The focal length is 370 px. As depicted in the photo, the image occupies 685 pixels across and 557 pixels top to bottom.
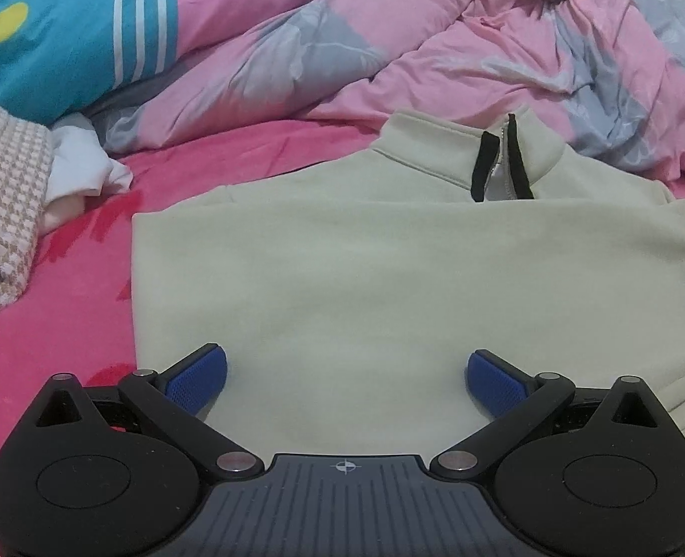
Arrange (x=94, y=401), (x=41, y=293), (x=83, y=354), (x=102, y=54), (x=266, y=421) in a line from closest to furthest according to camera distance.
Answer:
(x=94, y=401) → (x=266, y=421) → (x=83, y=354) → (x=41, y=293) → (x=102, y=54)

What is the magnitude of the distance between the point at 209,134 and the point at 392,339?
30.4cm

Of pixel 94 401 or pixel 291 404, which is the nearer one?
pixel 94 401

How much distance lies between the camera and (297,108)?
0.38m

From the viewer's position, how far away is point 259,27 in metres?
0.36

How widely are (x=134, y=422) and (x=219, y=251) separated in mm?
117

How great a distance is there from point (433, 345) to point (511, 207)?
0.12 metres

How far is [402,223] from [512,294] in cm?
7.2

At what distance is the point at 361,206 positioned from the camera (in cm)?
20.9

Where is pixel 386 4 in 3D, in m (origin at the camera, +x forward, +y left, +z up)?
(0.384, -0.055, 0.350)

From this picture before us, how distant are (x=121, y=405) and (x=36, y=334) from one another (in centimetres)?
13.5

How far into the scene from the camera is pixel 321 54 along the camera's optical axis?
356mm

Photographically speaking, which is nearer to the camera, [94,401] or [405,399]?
[94,401]

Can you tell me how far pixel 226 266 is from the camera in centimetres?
17.7

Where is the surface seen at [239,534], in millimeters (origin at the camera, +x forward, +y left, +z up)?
(43, 15, -37)

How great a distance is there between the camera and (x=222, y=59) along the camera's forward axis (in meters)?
0.34

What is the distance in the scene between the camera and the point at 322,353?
14.5 cm

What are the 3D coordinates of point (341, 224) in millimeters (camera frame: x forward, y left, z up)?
(206, 1, 30)

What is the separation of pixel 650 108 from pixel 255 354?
0.45 m

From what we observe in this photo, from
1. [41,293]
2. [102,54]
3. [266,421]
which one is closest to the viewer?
[266,421]

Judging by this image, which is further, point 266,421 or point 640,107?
point 640,107

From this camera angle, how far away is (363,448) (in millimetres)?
117

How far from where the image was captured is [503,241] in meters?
0.20
